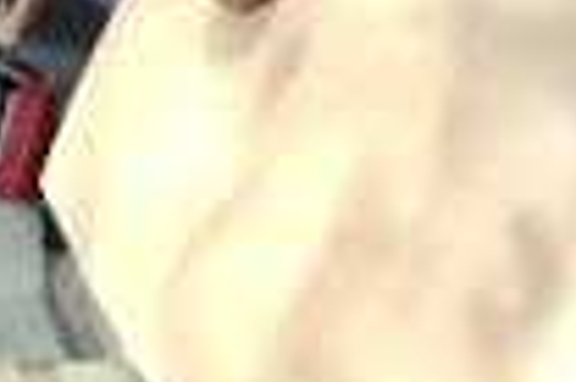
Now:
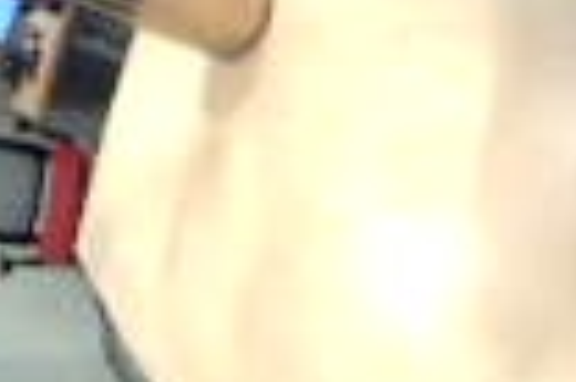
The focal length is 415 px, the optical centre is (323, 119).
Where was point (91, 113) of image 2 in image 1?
[63, 50]
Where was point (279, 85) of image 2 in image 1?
[285, 45]
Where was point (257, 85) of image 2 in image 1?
[262, 42]
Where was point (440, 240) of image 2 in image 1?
[434, 209]
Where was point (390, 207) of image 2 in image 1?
[390, 174]
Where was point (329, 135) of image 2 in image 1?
[336, 100]
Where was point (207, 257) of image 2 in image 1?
[191, 203]
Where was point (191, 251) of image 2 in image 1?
[174, 196]
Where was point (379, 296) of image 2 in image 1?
[368, 255]
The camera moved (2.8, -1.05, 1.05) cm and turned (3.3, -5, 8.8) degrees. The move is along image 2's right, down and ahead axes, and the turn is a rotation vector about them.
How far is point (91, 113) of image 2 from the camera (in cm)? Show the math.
In image 1: (63, 50)
Lens distortion: too large to triangulate
Depth ≈ 238.9 cm
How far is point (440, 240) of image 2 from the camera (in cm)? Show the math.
In image 1: (434, 209)
Lens distortion: small
Without the rotation = (434, 209) rotated by (-3.3, 5, -8.8) degrees = (491, 216)
Disparity in x = 491 - 440 = 51 px
Pixels from centre = 491 - 323 = 168 px
Depth = (focal length × move right - pixels from centre × move ahead) / disparity = (415 × 2.8 - 168 × 1.05) / 51 = (1162 - 176.4) / 51 = 985.6 / 51 = 19.3 cm
